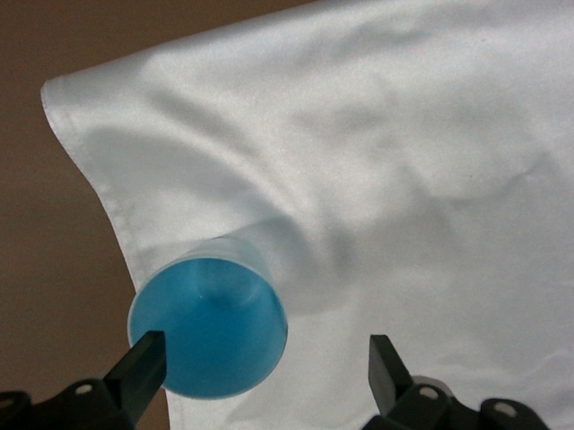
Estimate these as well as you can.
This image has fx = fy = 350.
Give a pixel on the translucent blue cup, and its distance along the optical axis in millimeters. (211,324), 228 mm
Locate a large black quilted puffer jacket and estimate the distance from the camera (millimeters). No large black quilted puffer jacket in this image
